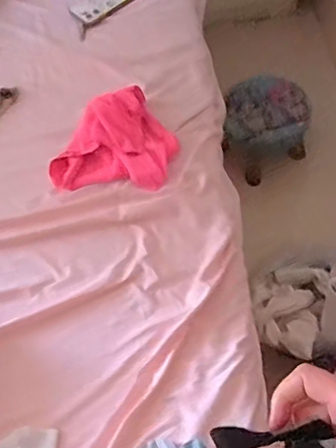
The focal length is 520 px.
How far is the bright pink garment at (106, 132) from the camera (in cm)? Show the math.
Edges: (51, 160), (174, 159)
Actual size ≈ 22.6 cm
Apparent size = √((174 - 51)² + (160 - 159)²) = 123 px
Distance = focal length · actual size / apparent size = 520 · 22.6 / 123 = 95.5 cm
